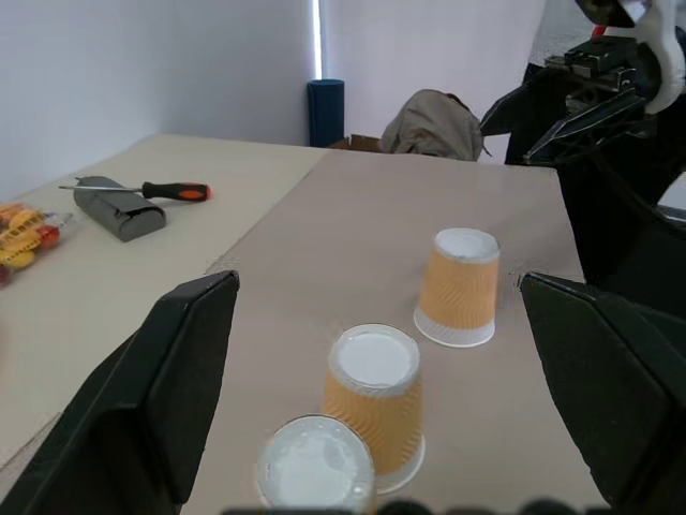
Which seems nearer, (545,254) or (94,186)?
(545,254)

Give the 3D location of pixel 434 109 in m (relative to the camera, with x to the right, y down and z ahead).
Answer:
(0.273, -0.447, 1.250)

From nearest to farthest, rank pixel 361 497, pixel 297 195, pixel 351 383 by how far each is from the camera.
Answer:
1. pixel 361 497
2. pixel 351 383
3. pixel 297 195

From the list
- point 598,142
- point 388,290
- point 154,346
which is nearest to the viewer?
point 154,346

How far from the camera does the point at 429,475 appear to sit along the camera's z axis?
26.1 centimetres

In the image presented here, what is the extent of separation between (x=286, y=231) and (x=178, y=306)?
1.524 feet

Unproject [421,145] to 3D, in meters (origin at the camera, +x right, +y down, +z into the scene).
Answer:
(0.236, -0.343, 1.257)

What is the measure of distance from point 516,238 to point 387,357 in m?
0.334

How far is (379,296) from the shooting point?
0.414 meters

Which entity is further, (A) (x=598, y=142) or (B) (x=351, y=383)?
(A) (x=598, y=142)

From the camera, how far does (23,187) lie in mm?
645

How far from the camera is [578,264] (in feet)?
1.489

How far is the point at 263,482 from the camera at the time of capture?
0.173m

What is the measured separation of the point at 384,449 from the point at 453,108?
1.195 m

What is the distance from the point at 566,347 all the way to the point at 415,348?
0.532 ft

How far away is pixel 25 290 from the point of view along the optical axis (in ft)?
1.425

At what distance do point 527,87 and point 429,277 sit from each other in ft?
0.532

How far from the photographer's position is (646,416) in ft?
0.206

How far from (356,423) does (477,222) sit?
37.9cm

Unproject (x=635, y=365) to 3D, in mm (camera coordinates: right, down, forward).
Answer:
(45, 16, 65)

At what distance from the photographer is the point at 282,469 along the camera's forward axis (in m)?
0.178

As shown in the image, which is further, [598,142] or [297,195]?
[297,195]

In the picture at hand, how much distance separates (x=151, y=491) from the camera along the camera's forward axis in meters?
0.066
